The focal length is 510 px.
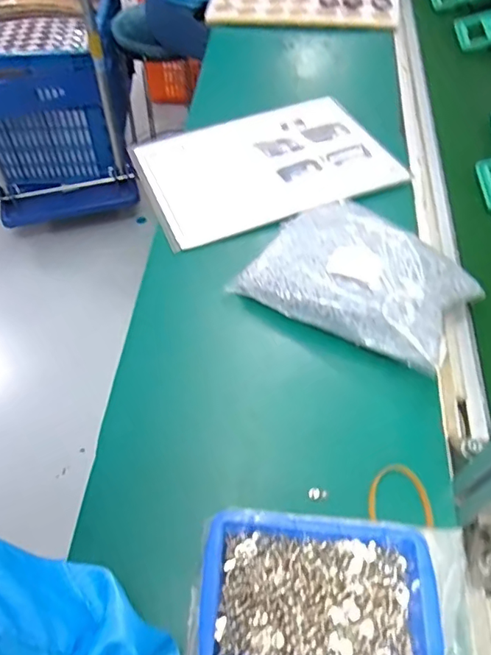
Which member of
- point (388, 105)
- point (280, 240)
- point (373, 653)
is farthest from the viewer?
point (388, 105)

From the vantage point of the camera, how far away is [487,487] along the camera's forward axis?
361mm

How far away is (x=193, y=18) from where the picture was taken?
50.62 inches

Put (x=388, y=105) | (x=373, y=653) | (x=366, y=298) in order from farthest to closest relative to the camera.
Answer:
(x=388, y=105), (x=366, y=298), (x=373, y=653)

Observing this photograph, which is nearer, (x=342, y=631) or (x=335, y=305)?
(x=342, y=631)

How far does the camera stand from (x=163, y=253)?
0.56m

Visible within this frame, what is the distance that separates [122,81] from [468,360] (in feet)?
5.27

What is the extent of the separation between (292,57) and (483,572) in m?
0.76

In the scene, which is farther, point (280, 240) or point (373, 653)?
point (280, 240)

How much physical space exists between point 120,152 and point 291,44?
790 millimetres

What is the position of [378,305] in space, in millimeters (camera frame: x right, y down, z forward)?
(120, -19, 481)

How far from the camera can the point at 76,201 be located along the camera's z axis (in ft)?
4.87

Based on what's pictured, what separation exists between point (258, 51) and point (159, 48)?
0.73 metres

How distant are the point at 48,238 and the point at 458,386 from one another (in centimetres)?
149.1

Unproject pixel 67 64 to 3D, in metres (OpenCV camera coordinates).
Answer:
(-0.442, -0.641, 1.233)

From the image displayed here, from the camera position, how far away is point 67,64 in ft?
4.04

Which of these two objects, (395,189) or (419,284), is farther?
(395,189)

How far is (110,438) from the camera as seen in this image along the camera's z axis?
1.506ft

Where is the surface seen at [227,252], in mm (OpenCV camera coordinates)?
(-24, -84, 577)

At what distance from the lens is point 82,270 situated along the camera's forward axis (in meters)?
1.70

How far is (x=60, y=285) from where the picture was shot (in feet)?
5.67

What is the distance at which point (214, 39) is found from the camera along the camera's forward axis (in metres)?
0.84

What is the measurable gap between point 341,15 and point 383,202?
0.47m
